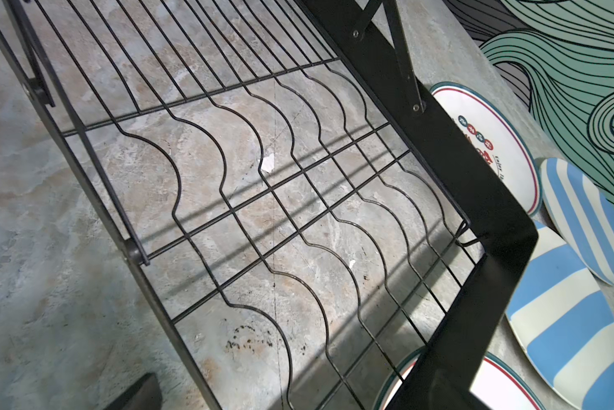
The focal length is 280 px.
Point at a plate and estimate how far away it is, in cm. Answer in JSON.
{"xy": [482, 123], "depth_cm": 42.6}
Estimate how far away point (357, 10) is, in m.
0.274
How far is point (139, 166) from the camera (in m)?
0.197
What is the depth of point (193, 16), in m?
0.265
